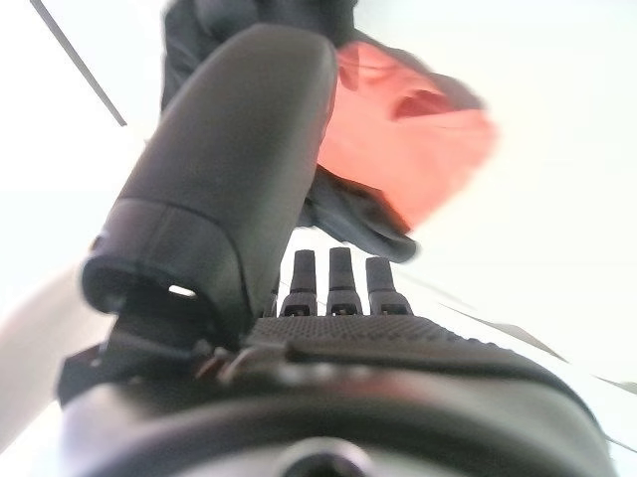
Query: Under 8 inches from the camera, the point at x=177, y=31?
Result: no
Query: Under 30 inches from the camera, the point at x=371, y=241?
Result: yes
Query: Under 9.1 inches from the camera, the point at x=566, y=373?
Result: no
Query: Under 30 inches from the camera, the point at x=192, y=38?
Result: yes
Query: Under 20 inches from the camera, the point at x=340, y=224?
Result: yes
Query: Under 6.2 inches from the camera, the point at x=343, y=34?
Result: no
